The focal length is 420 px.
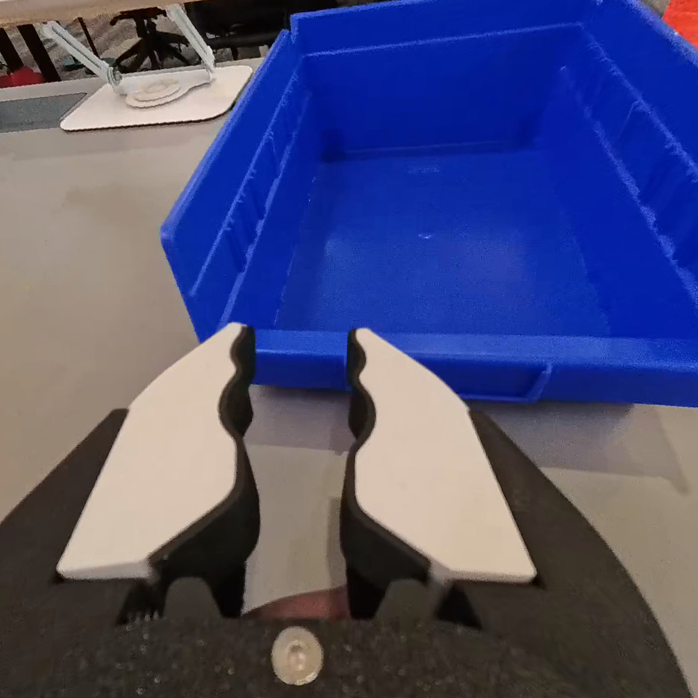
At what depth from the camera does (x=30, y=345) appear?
258 mm

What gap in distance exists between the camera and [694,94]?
20.5cm

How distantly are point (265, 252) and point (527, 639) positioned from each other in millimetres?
222

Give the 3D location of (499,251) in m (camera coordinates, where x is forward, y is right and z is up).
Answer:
(0.289, 0.095, 0.063)

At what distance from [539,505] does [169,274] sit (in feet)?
0.952

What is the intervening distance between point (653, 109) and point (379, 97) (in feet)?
0.661

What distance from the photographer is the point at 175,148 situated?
43.6cm

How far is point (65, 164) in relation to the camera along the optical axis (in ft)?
1.424

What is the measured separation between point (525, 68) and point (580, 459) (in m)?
0.301

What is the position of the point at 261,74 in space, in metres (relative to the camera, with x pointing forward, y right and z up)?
(0.253, -0.055, 0.163)

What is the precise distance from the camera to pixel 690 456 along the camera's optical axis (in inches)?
7.67

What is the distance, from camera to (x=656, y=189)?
8.66 inches

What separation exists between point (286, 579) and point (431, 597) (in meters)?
0.122

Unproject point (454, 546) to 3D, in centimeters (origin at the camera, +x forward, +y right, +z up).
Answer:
(6.6, 1.6, -3.1)

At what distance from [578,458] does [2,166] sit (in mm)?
616

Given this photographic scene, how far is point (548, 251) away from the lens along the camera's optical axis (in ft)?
0.938

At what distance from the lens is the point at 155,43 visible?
261.1 centimetres

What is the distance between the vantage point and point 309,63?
13.45 inches
